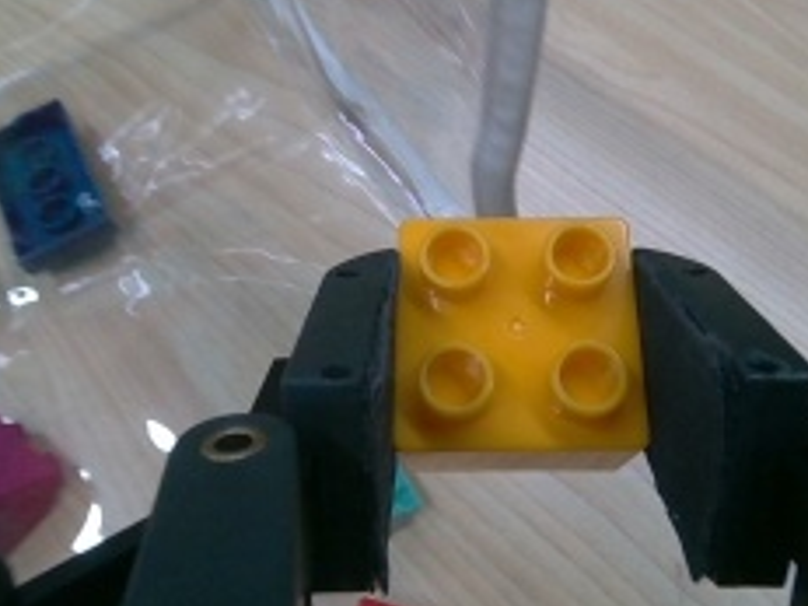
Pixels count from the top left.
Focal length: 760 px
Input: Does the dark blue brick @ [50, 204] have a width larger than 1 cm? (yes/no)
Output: yes
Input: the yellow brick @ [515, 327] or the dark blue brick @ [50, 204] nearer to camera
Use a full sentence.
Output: Looking at the yellow brick @ [515, 327] and the dark blue brick @ [50, 204], what sits nearer the lens is the yellow brick.
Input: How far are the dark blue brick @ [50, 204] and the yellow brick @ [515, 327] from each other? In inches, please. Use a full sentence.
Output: The real-world distance between the dark blue brick @ [50, 204] and the yellow brick @ [515, 327] is approximately 8.3 in.
